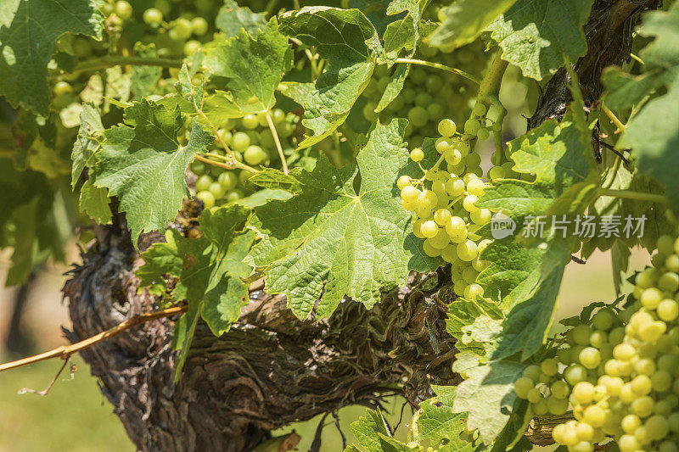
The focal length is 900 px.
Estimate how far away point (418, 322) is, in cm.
76.5
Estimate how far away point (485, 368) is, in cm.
61.1
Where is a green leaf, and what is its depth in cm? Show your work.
Position in the image: (524, 203)
Edge pixels: (510, 354), (571, 107)
Size in the image = sqrt((571 - 510)^2 + (354 - 107)^2) = 254 px
True size ≈ 17.4 cm
Distance from the camera = focal length * true size / size in the image = 900 * 17.4 / 254 = 61.7 cm
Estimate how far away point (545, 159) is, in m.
0.617
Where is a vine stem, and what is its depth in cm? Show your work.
Position in the image: (125, 61)
Edge pixels: (75, 65), (181, 61)
Size in the image = sqrt((181 - 75)^2 + (65 - 61)^2) = 106 px
True size ≈ 10.9 cm
Distance from the camera = focal length * true size / size in the image = 900 * 10.9 / 106 = 92.5 cm
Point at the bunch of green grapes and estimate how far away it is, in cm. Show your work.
Position in the image: (452, 202)
Edge pixels: (449, 119), (457, 293)
Size in the image = sqrt((457 - 449)^2 + (293 - 119)^2) = 174 px
True size ≈ 13.0 cm
Distance from the camera = focal length * true size / size in the image = 900 * 13.0 / 174 = 67.2 cm
